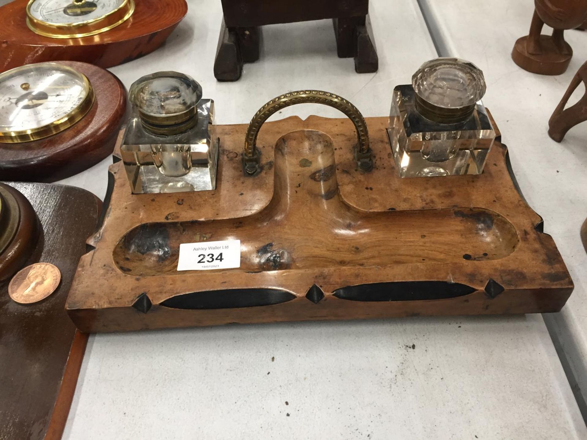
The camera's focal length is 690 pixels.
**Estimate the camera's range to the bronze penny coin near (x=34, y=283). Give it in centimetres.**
42.5

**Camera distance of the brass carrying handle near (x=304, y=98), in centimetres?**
40.2

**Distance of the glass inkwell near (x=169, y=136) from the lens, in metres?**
0.421

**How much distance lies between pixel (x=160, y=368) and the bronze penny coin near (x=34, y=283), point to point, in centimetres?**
9.5

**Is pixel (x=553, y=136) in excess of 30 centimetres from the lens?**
yes

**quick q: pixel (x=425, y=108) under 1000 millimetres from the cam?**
yes

